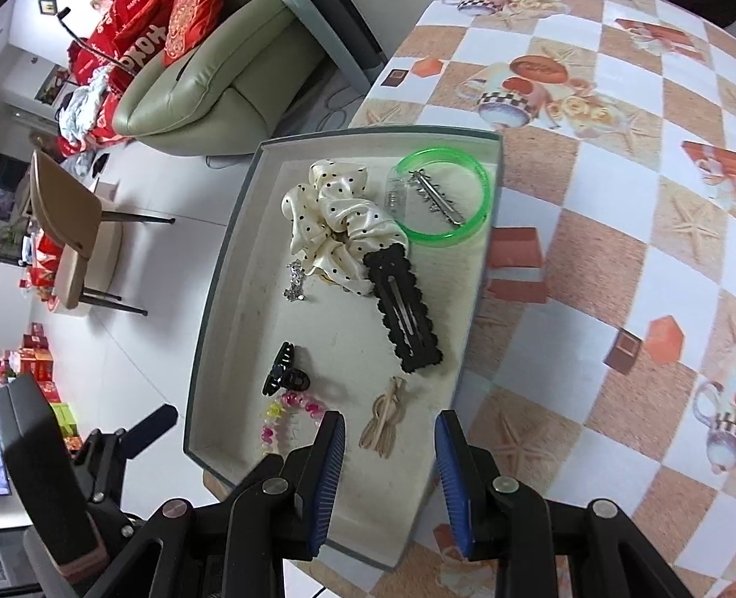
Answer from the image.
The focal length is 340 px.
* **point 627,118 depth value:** 0.184 m.
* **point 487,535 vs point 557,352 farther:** Point 557,352.
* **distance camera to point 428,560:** 0.185 m.
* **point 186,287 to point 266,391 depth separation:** 0.994 m.
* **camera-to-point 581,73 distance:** 0.205 m.
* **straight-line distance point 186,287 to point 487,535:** 1.404 m.
